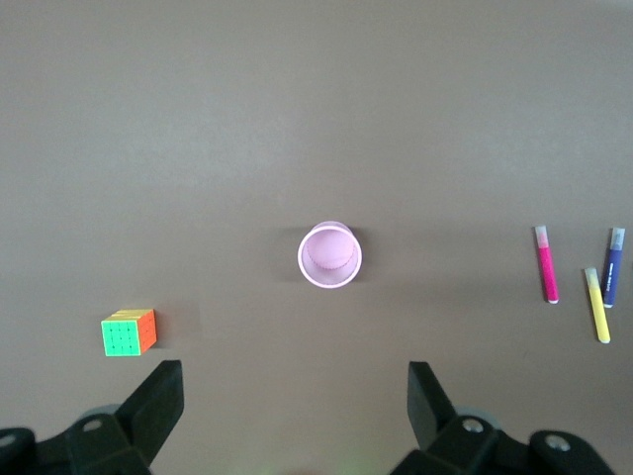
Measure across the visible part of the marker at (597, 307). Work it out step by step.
Real size: about 12.7 cm
Endpoints: (590, 268), (605, 342)
Size in pixels = sqrt((605 - 590)^2 + (342 - 268)^2) = 76 px
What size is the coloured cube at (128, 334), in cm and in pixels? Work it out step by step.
Real size: about 7.7 cm
Endpoints: (127, 309), (130, 355)
Size in pixels = sqrt((130 - 127)^2 + (355 - 309)^2) = 46 px
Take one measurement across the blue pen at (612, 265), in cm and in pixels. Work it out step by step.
Real size: about 13.1 cm
Endpoints: (606, 307), (618, 228)
Size in pixels = sqrt((618 - 606)^2 + (307 - 228)^2) = 80 px
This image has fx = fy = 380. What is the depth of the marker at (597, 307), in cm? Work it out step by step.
Depth = focal length * real size / size in pixels = 380 * 12.7 / 76 = 63.5 cm
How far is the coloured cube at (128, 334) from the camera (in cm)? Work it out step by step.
Depth = focal length * real size / size in pixels = 380 * 7.7 / 46 = 63.6 cm
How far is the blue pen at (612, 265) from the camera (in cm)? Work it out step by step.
Depth = focal length * real size / size in pixels = 380 * 13.1 / 80 = 62.2 cm
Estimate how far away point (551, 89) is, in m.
0.59
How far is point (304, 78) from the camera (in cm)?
60.2
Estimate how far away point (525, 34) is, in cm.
57.8
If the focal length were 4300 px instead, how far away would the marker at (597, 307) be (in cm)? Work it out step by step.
Depth = focal length * real size / size in pixels = 4300 * 12.7 / 76 = 718.6 cm
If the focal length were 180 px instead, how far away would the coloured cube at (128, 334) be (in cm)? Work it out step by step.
Depth = focal length * real size / size in pixels = 180 * 7.7 / 46 = 30.1 cm
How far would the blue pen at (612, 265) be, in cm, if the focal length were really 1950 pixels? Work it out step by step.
Depth = focal length * real size / size in pixels = 1950 * 13.1 / 80 = 319.3 cm
